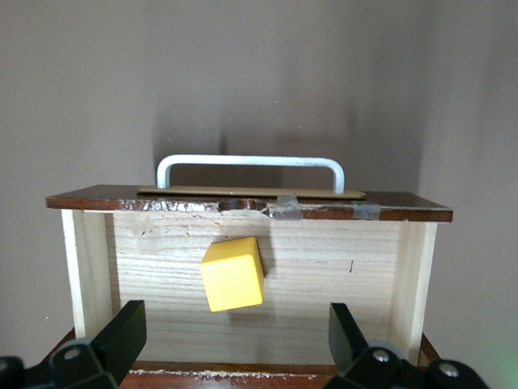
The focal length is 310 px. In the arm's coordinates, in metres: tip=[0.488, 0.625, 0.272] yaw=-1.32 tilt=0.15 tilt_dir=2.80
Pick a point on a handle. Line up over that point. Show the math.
Handle: at (170, 161)
Where the gripper would land: (261, 217)
Gap right in the image ≈ -0.078 m
Gap up in the image ≈ 0.061 m
Image right, in the arm's axes = (cos(yaw), sin(yaw)) = (cos(-1.32), sin(-1.32)) = (0.248, -0.969)
Image up, in the arm's axes = (-sin(yaw), cos(yaw)) = (0.969, 0.248)
Move = gap right × image right + gap up × image up = -0.078 × (0.248, -0.969) + 0.061 × (0.969, 0.248) = (0.040, 0.091) m
New position = tip + move = (0.488, 0.625) + (0.040, 0.091) = (0.528, 0.716) m
Length of the move = √(0.040² + 0.091²) = 0.099 m
Lined up before the move (within 0.02 m)? 0.099 ≥ 0.02, so no
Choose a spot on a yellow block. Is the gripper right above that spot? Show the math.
Yellow block: at (232, 277)
Where the gripper would land: (261, 217)
Gap right in the image ≈ -0.023 m
Gap up in the image ≈ -0.040 m
Image right, in the arm's axes = (cos(yaw), sin(yaw)) = (cos(-1.32), sin(-1.32)) = (0.248, -0.969)
Image up, in the arm's axes = (-sin(yaw), cos(yaw)) = (0.969, 0.248)
Move = gap right × image right + gap up × image up = -0.023 × (0.248, -0.969) + (-0.040) × (0.969, 0.248) = (-0.044, 0.012) m
New position = tip + move = (0.488, 0.625) + (-0.044, 0.012) = (0.444, 0.637) m
Length of the move = √((-0.044)² + 0.012²) = 0.046 m
Lined up (within 0.02 m)? 0.046 ≥ 0.02, so no
